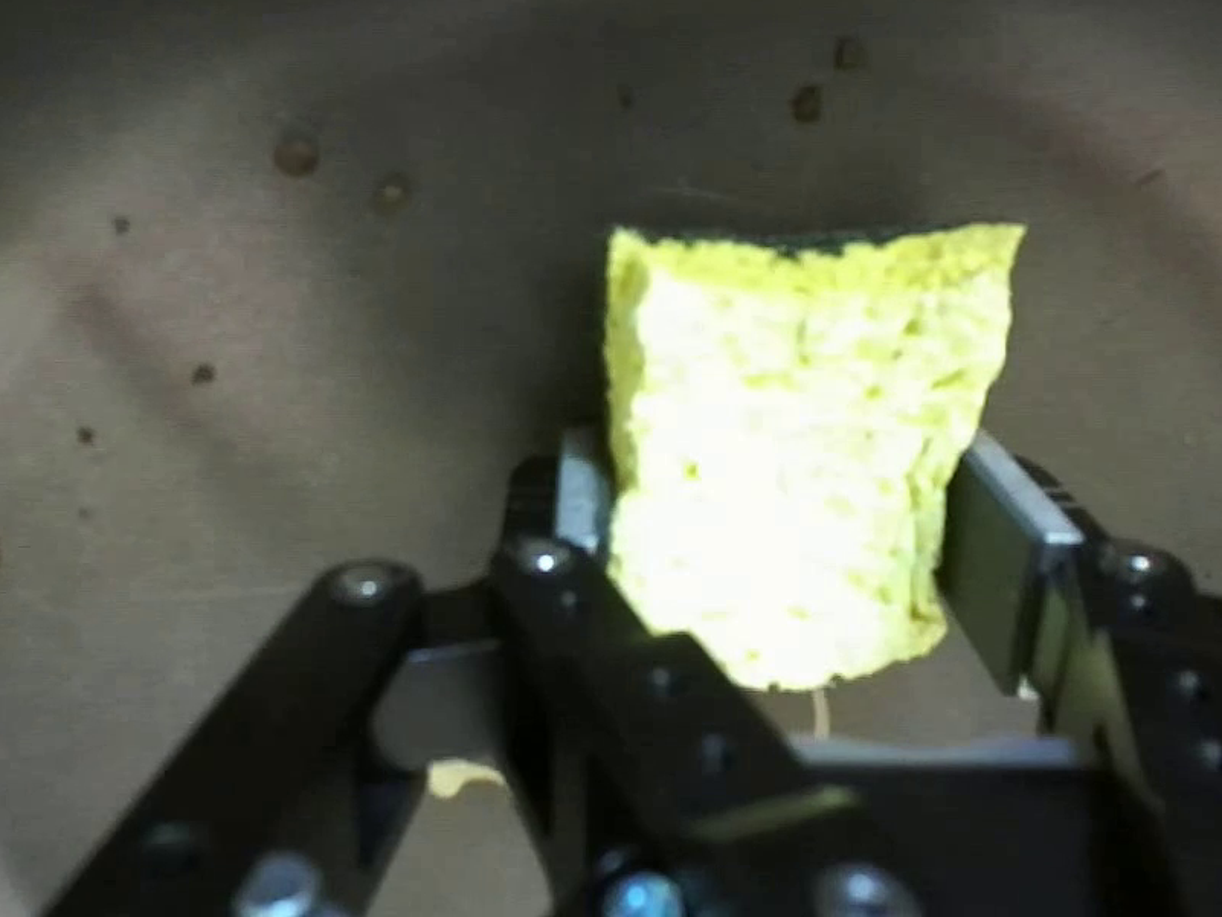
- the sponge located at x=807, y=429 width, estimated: 1.8 inches.
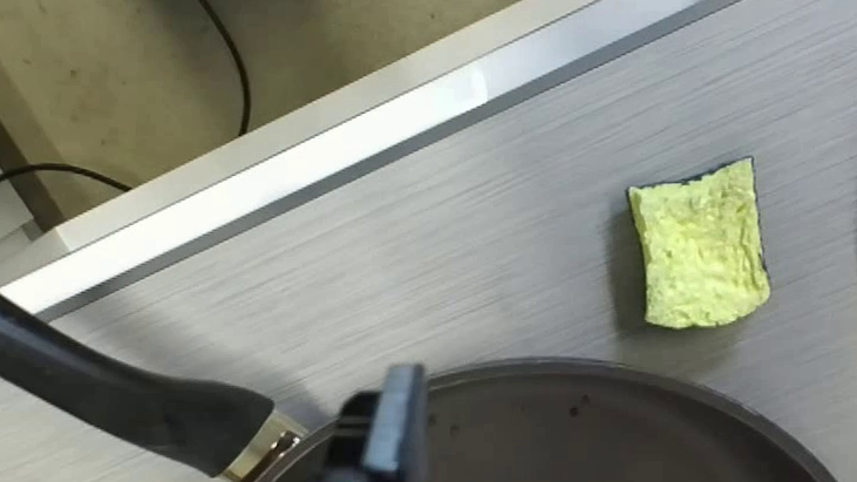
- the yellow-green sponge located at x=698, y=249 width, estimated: 2.0 inches.
